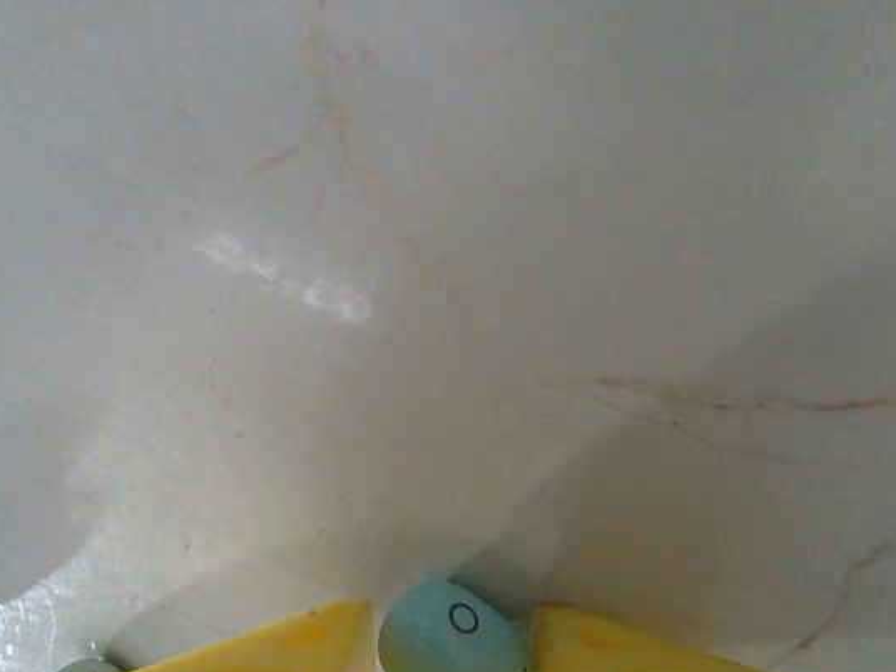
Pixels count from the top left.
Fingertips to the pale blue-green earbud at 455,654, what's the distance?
It's 0.009m.
